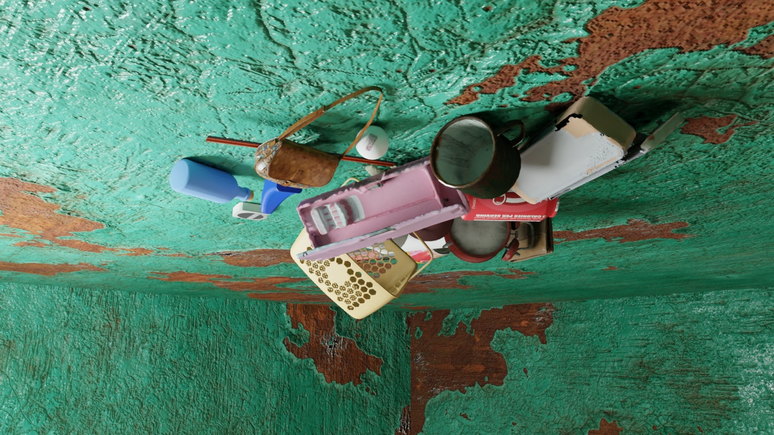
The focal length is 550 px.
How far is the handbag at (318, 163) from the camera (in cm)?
62.7
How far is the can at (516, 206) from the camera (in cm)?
81.8
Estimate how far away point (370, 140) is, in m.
0.641
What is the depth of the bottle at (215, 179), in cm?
82.6
